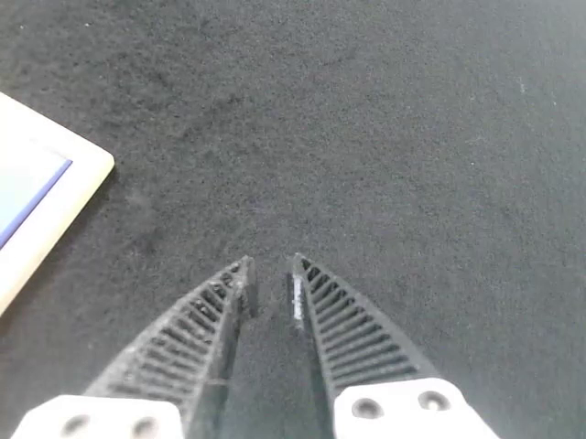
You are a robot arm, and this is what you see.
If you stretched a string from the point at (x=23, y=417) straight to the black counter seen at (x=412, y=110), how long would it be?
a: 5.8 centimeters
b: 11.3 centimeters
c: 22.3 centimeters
c
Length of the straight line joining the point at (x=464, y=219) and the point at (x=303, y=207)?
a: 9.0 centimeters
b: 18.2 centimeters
a
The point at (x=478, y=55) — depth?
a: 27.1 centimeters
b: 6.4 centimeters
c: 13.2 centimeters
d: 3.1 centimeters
a
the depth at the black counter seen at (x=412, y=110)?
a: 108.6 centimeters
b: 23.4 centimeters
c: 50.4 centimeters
b
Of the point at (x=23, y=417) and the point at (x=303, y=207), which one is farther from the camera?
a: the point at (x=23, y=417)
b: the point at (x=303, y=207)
b
